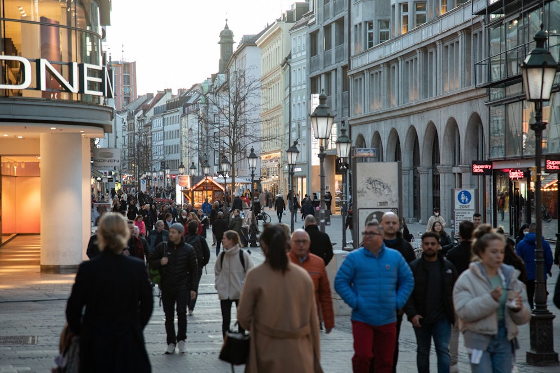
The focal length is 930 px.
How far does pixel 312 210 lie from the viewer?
161 feet

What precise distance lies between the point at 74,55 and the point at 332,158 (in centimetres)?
4575

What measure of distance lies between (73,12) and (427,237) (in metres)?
17.7

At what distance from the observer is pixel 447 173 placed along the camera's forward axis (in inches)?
1757

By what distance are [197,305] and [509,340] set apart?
11.3 m

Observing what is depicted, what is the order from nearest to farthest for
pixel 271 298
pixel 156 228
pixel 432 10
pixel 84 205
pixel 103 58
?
pixel 271 298 < pixel 156 228 < pixel 84 205 < pixel 103 58 < pixel 432 10

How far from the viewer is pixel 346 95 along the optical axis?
6394 cm

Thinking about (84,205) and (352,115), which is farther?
(352,115)

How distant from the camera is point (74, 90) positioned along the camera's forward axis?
77.9 feet

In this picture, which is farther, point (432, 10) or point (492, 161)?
point (432, 10)

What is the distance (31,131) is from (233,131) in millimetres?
27649

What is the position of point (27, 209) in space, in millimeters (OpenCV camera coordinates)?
(-11370, 1024, 41938)

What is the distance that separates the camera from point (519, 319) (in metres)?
7.18

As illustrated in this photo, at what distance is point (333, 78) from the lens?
66.5m

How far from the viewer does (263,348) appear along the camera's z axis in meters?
6.75

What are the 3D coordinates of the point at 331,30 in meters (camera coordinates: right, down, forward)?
(3.67, -11.16, 66.44)

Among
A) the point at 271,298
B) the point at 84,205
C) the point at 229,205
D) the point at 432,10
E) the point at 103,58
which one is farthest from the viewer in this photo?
the point at 229,205

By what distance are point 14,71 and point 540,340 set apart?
15.6m

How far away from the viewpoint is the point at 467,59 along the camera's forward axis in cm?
4200

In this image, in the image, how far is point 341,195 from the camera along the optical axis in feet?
219

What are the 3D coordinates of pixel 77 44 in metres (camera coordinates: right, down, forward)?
(-5.29, -3.73, 24.41)

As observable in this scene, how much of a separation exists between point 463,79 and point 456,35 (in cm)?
226

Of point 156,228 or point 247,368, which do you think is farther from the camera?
point 156,228
